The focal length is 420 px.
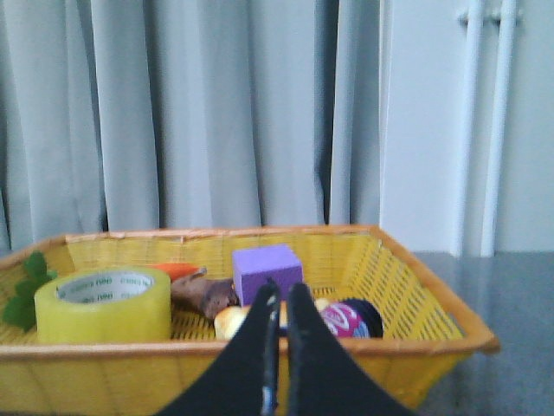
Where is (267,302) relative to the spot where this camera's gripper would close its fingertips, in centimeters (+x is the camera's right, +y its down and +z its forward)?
(-0.4, -0.8, -1.8)

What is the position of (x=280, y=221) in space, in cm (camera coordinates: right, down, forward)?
(0.1, 3.7, 69.2)

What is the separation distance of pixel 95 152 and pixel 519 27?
25.36 inches

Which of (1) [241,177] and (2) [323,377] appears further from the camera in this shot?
(1) [241,177]

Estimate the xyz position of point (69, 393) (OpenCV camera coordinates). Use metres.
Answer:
(-0.133, 0.122, 0.269)

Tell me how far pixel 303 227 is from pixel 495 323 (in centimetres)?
22.6

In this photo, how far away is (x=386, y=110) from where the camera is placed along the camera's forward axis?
646mm

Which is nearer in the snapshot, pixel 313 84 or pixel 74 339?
pixel 74 339

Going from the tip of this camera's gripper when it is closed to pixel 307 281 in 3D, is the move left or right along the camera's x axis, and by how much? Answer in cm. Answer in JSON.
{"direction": "right", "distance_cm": 3.1}

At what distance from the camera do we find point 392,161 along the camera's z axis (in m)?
0.661

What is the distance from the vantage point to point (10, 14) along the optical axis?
58.4 cm

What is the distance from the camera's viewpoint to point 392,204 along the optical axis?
26.60 inches

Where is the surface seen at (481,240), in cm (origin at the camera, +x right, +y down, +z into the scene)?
(31.7, 6.5, 67.2)

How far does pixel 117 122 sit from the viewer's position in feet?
2.048

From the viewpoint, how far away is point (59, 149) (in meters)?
0.622

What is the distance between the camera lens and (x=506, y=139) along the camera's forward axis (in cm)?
64.7

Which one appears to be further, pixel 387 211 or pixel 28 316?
pixel 387 211

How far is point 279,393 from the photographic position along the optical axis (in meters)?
0.091

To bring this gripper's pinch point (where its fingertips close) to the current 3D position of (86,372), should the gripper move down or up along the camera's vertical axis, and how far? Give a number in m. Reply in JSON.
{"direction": "down", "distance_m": 0.072}

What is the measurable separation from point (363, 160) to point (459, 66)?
19.3 cm

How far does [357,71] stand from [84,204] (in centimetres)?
45.8

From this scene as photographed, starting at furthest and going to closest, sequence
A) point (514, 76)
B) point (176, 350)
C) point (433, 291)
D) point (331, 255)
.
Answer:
point (514, 76)
point (331, 255)
point (433, 291)
point (176, 350)

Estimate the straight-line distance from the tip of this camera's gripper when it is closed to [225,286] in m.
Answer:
0.320

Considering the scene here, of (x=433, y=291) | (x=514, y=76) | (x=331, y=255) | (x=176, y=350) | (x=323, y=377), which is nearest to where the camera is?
(x=323, y=377)

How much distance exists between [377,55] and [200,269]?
1.354 feet

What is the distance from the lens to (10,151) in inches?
26.17

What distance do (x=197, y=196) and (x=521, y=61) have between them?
52.1 centimetres
